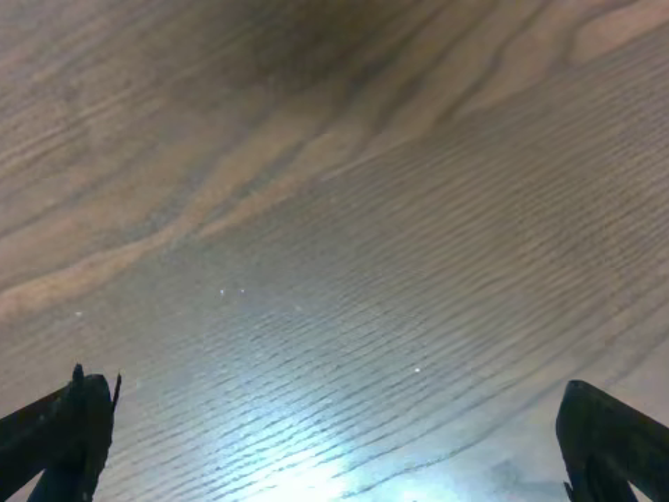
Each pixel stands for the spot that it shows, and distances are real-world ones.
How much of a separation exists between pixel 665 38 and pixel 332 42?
0.175 meters

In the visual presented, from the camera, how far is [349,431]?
0.250 meters

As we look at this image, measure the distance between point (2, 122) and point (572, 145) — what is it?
307mm

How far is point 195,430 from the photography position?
0.824 feet

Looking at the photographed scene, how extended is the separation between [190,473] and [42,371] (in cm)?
10.0

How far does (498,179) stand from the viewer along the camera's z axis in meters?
0.241

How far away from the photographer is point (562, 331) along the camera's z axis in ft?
0.807

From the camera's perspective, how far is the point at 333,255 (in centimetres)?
24.5

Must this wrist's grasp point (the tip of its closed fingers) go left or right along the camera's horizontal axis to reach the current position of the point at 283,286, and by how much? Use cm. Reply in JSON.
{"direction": "left", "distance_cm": 2.7}

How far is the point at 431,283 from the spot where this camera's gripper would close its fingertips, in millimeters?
160

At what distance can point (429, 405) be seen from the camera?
249 millimetres

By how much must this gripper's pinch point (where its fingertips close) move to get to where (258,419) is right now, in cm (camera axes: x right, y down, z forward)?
(-4.2, 5.9, 15.6)

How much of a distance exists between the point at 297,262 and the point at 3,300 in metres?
0.165

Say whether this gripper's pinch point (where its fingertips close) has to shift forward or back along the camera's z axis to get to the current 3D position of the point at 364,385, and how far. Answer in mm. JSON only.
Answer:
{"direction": "forward", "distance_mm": 154}

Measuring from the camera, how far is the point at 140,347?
249 mm

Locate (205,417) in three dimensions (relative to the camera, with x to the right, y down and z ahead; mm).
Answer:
(-72, 93, 251)

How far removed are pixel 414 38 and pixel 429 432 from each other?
0.213 meters

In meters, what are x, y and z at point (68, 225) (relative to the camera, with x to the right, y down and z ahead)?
(-0.145, -0.014, 0.245)

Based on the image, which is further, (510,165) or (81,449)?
(510,165)

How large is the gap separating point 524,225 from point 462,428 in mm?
117

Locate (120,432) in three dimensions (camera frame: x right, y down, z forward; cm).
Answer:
(-12.0, 10.2, 25.2)

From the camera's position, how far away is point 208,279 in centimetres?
24.6

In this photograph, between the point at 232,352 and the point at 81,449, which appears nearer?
the point at 81,449

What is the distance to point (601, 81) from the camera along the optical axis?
0.237 metres
